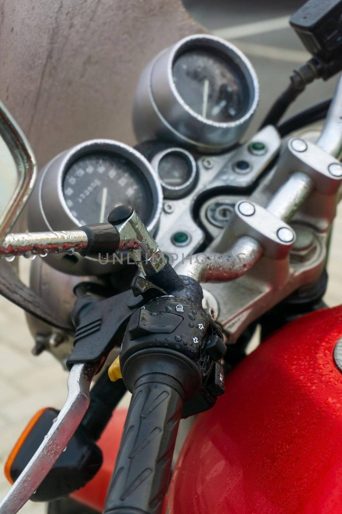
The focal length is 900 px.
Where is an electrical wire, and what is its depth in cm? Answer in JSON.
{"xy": [304, 118], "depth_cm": 74.8}
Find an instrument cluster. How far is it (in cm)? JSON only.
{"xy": [174, 154], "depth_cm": 68.3}
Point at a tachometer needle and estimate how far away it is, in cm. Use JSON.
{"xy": [205, 97], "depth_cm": 71.4}
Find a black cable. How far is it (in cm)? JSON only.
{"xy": [292, 92], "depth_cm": 74.7}
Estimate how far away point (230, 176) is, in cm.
69.0
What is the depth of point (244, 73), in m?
0.723
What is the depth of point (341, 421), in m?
0.523
